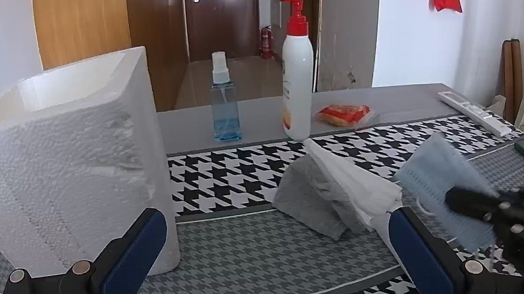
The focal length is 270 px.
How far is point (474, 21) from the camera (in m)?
1.38
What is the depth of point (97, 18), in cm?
104.0
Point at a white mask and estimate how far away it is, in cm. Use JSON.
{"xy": [355, 181], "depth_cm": 27.4}
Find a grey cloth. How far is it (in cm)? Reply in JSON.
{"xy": [309, 203], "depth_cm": 26.2}
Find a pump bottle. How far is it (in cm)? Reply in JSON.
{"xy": [296, 76], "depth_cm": 34.4}
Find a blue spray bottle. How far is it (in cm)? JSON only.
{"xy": [225, 107], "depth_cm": 36.9}
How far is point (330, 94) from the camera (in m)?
0.54
